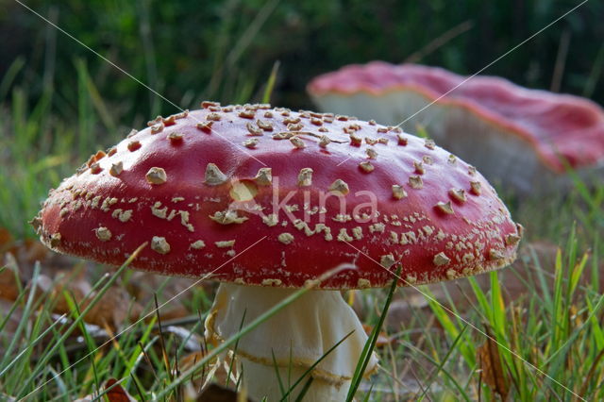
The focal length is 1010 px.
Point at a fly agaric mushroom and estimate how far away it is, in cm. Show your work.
Position in the image: (286, 219)
Edges: (44, 204), (516, 245)
Size in pixels = √((516 - 44)² + (245 - 204)²) = 474 px
True size ≈ 12.1 cm
Distance from the camera = focal length · true size / size in pixels = 1010 · 12.1 / 474 = 25.8 cm
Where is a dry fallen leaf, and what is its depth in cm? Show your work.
Position in the image: (493, 368)
Edges: (487, 330), (503, 400)
Size in pixels = √((503 - 487)² + (400 - 330)²) = 72 px
True size ≈ 2.1 cm
Distance from the camera = focal length · true size / size in pixels = 1010 · 2.1 / 72 = 29.5 cm
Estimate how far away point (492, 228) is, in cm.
27.0
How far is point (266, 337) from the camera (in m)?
0.296
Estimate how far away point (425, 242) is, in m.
0.255
